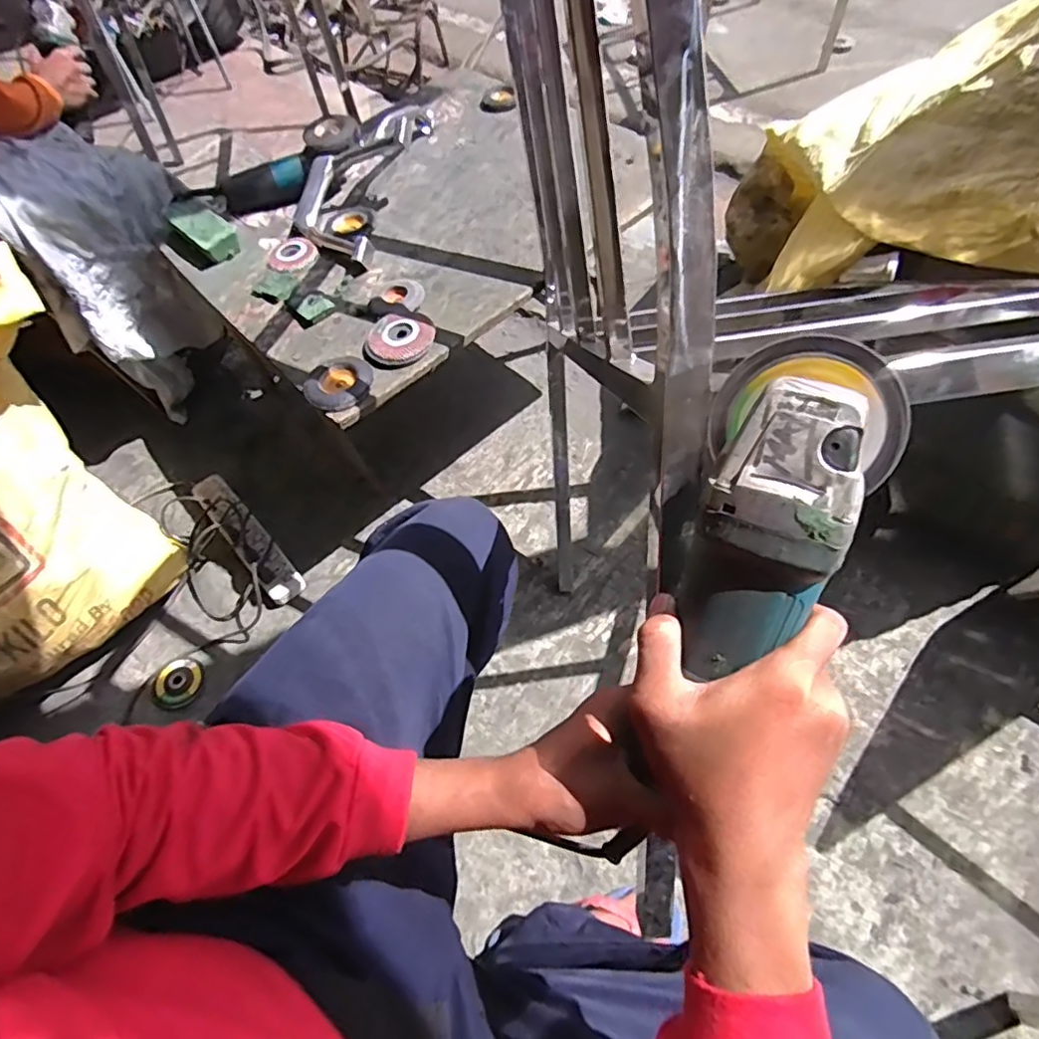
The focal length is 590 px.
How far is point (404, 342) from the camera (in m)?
0.825
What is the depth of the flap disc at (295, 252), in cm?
99.3
